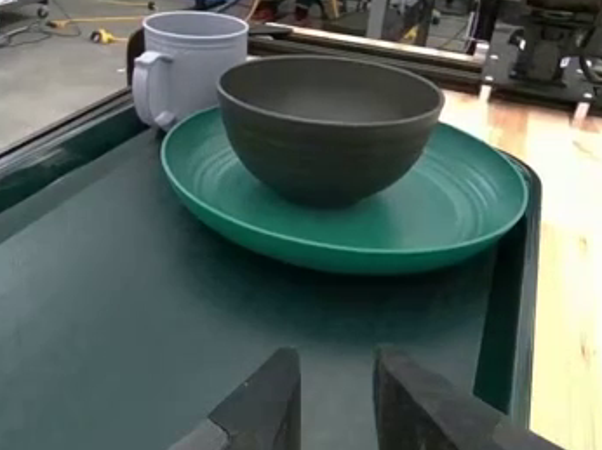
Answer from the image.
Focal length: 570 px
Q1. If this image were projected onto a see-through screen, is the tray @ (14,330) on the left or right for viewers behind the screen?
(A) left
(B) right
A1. (B) right

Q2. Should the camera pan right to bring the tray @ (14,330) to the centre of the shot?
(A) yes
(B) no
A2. (B) no

